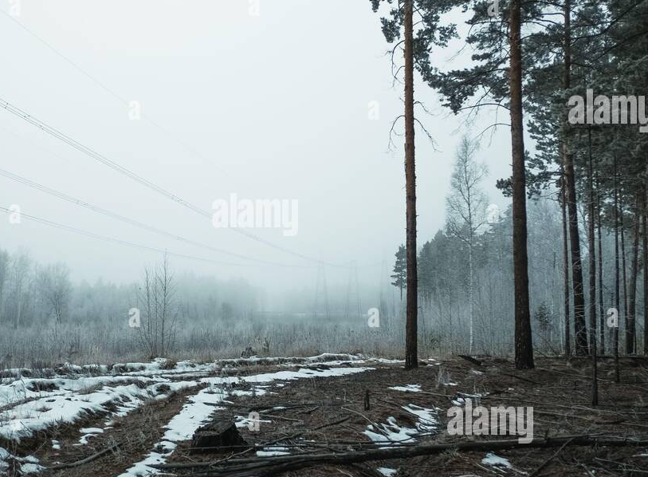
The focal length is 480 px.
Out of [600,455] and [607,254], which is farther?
[607,254]

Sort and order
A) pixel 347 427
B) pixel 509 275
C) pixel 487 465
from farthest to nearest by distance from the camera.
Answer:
pixel 509 275, pixel 347 427, pixel 487 465

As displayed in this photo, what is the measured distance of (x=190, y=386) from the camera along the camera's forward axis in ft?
33.4

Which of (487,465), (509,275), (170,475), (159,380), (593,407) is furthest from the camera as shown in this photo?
(509,275)

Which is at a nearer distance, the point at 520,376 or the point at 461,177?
the point at 520,376

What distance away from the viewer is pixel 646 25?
13.7 m

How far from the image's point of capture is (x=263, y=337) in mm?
24191

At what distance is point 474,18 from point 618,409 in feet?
36.8

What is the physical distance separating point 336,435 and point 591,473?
2.70m

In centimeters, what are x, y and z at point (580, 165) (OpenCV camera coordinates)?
(857, -245, 1810)

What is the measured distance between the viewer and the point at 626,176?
675 inches

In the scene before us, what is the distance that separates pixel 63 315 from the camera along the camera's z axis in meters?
49.8

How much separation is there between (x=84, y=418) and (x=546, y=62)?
19660 millimetres

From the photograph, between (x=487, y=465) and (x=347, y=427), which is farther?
(x=347, y=427)

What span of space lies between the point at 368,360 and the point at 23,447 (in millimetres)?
13923

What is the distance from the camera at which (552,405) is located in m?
8.50

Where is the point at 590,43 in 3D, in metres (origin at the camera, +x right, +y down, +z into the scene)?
(8.60, -6.41, 17.70)

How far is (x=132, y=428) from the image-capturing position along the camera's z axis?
21.0 ft

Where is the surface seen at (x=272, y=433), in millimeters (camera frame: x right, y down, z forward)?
(-699, 2569, 6269)

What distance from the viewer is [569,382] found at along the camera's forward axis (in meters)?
11.6

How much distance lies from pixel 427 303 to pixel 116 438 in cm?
4723

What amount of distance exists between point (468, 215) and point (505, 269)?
24.5 m

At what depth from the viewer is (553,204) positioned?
2532 inches
